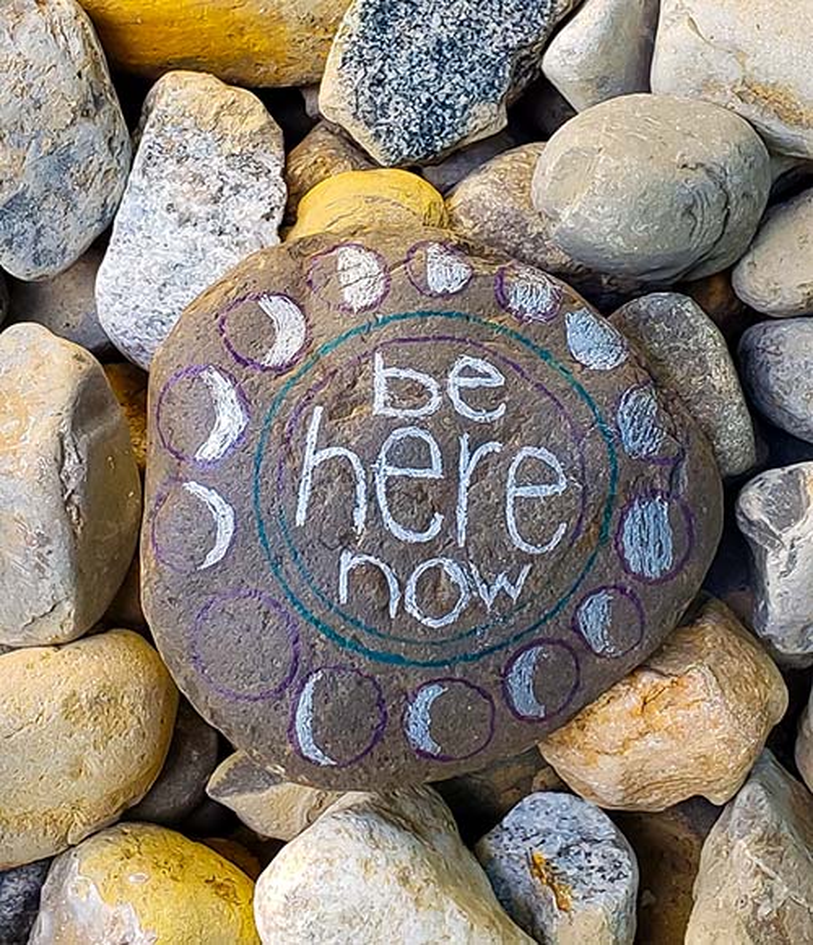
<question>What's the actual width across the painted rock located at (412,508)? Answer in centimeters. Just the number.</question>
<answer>9.7</answer>
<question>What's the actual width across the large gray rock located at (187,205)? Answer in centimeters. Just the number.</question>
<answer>3.0</answer>
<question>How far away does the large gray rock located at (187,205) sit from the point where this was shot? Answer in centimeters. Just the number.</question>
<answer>37.2</answer>
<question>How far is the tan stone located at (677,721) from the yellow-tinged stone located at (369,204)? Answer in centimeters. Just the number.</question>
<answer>10.9</answer>
